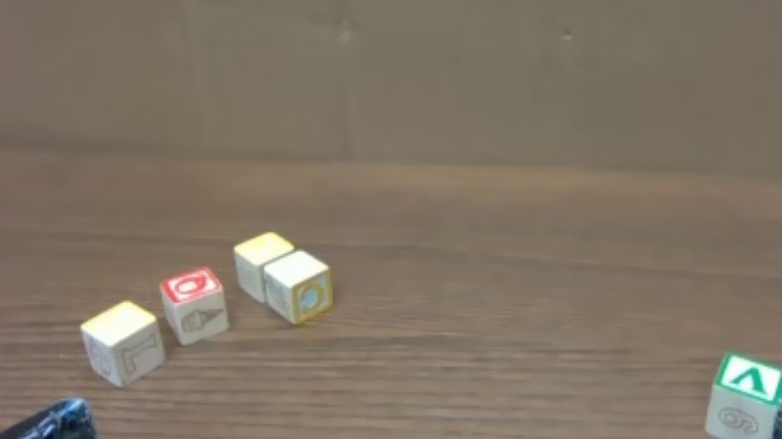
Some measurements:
Considering the location of the red-faced cube at 190,293, what displacement along the camera's left/right, up/down and forward/back would the hammer-marked block at 124,348 need to reach it? Roughly is fine.
=> right 24 mm, up 25 mm and forward 34 mm
In this gripper camera view, is the hammer-marked block at 124,348 too wide to fit between fingers that open to 100 mm? Return a boolean.
=> false
Is the red-faced cube at 190,293 less wide than 20 mm? Return a boolean.
=> false
